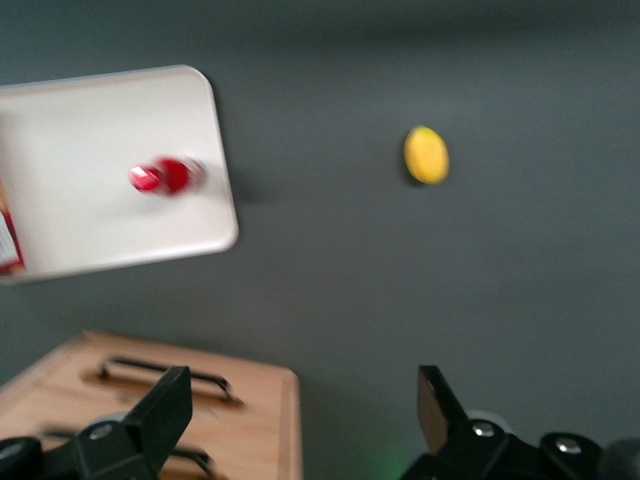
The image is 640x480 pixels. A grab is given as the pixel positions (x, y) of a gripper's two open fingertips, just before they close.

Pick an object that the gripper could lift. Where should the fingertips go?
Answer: [[129, 161], [174, 199]]

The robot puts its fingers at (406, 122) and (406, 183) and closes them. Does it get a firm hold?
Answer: No

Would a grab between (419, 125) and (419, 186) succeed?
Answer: Yes

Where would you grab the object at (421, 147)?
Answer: [[394, 157], [448, 151]]

